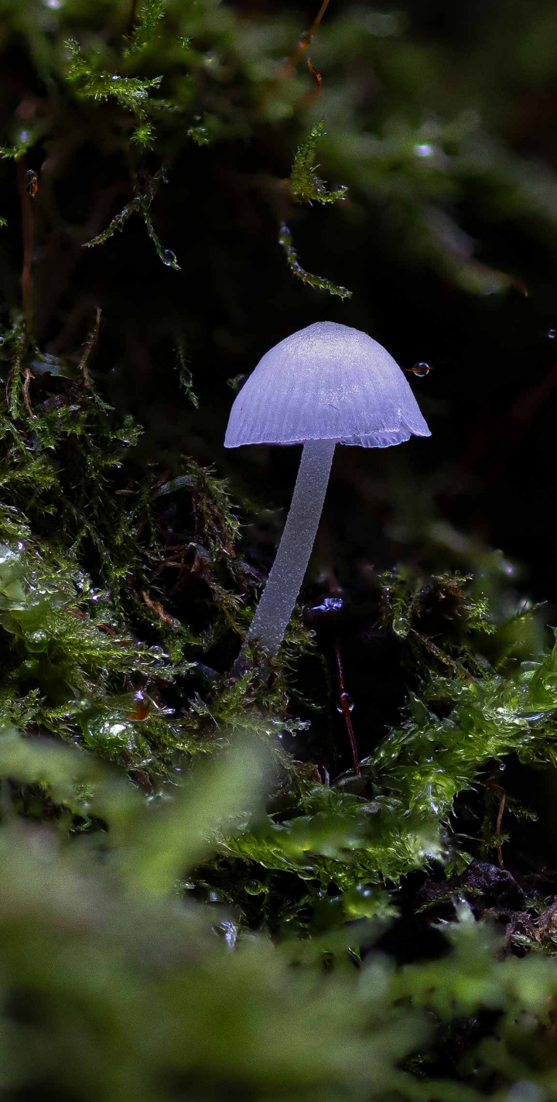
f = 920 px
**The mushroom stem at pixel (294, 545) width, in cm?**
0.2 cm

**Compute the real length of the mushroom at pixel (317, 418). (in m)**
0.019 m

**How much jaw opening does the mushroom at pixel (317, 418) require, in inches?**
0.4 in

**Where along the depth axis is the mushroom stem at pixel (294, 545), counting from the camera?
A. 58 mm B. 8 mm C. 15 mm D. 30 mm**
A

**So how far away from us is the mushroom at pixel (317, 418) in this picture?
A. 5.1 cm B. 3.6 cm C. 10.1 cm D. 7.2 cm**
A

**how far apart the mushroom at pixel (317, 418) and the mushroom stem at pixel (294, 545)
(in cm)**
1.0 cm

